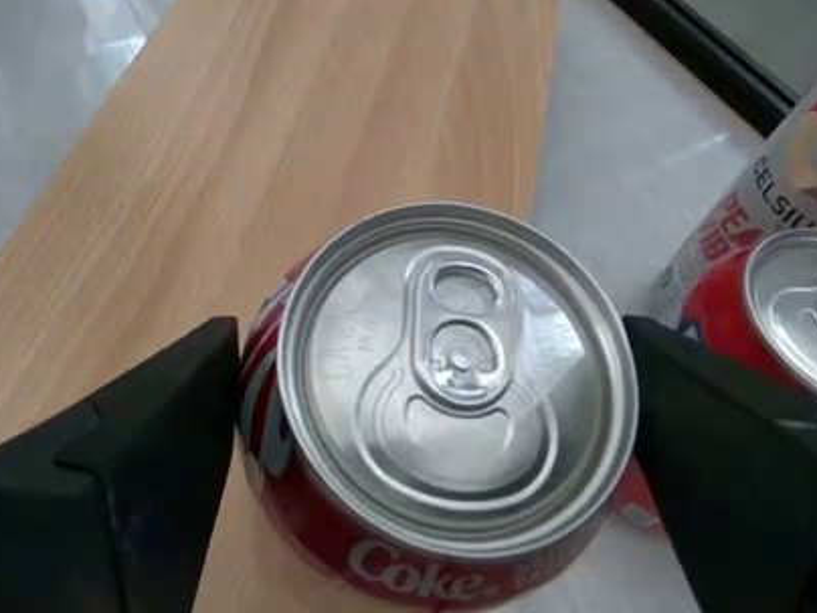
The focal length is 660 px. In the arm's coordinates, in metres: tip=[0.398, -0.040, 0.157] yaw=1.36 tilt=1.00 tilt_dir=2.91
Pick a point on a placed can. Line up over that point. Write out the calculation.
Placed can: at (439, 413)
Spot straight below the gripper: (437, 361)
Gap right in the image ≈ -0.002 m
Gap up in the image ≈ -0.016 m
Image right, in the arm's axes = (cos(yaw), sin(yaw)) = (cos(1.36), sin(1.36)) = (0.209, 0.978)
Image up, in the arm's axes = (-sin(yaw), cos(yaw)) = (-0.978, 0.209)
Move = gap right × image right + gap up × image up = -0.002 × (0.209, 0.978) + (-0.016) × (-0.978, 0.209) = (0.015, -0.005) m
New position = tip + move = (0.398, -0.040) + (0.015, -0.005) = (0.413, -0.045) m
Length of the move = √(0.015² + (-0.005)²) = 0.016 m
Lined up already (within 0.02 m)? 0.016 < 0.02, so yes
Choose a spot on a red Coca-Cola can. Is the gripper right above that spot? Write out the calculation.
Red Coca-Cola can: at (811, 308)
Spot straight below the gripper: (437, 361)
Gap right in the image ≈ 0.103 m
Gap up in the image ≈ 0.037 m
Image right, in the arm's axes = (cos(yaw), sin(yaw)) = (cos(1.36), sin(1.36)) = (0.209, 0.978)
Image up, in the arm's axes = (-sin(yaw), cos(yaw)) = (-0.978, 0.209)
Move = gap right × image right + gap up × image up = 0.103 × (0.209, 0.978) + 0.037 × (-0.978, 0.209) = (-0.015, 0.108) m
New position = tip + move = (0.398, -0.040) + (-0.015, 0.108) = (0.383, 0.068) m
Length of the move = √((-0.015)² + 0.108²) = 0.109 m
Lined up (within 0.02 m)? 0.109 ≥ 0.02, so no
